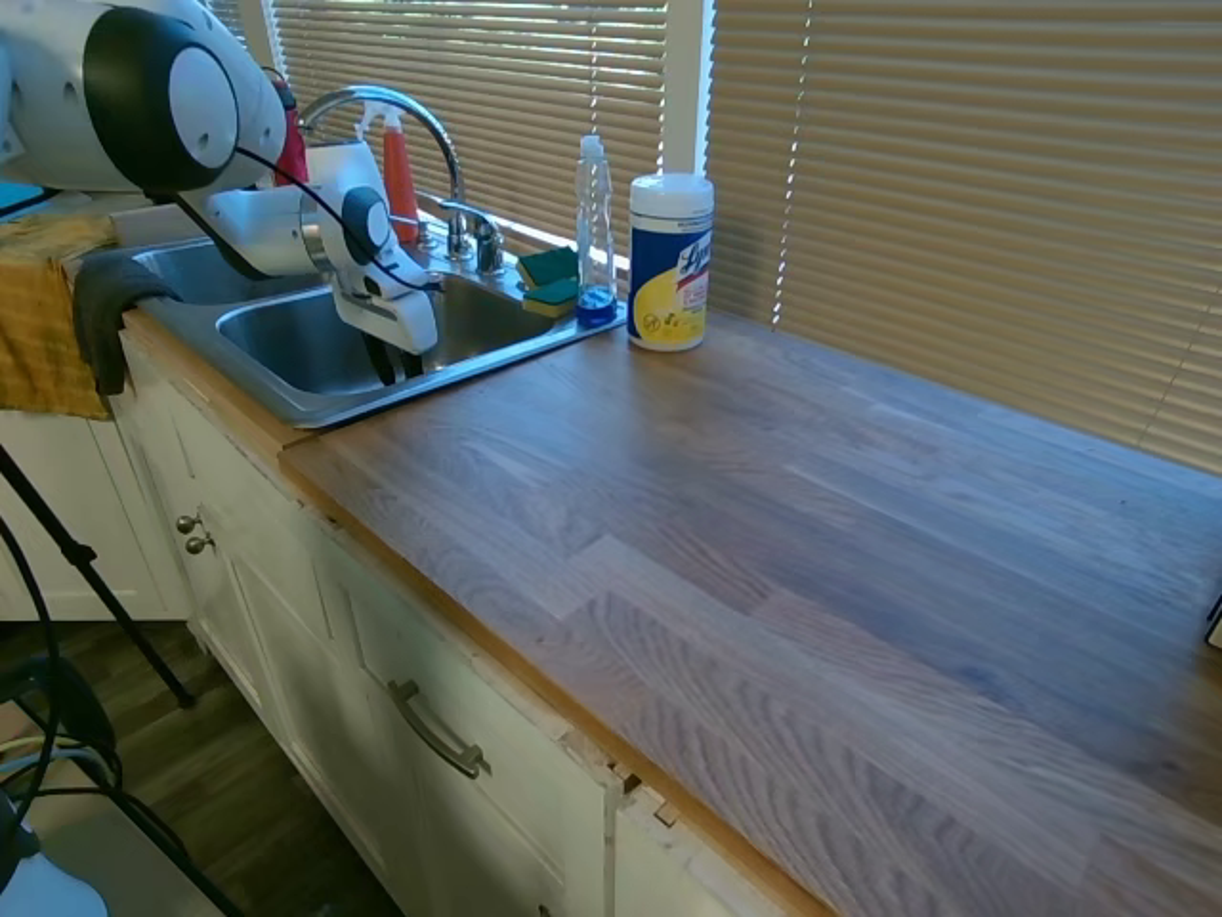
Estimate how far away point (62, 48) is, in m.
0.419
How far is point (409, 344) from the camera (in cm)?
96.7
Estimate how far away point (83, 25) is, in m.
0.422
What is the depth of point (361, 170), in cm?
88.1
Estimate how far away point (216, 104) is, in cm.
45.8
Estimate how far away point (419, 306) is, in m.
0.949
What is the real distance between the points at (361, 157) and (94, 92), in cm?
48.7
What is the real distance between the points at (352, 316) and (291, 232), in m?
0.235
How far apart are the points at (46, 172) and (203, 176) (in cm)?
8.9
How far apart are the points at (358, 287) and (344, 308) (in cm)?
12.3
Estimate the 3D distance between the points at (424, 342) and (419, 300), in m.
0.053
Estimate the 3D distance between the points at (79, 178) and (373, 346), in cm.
60.4
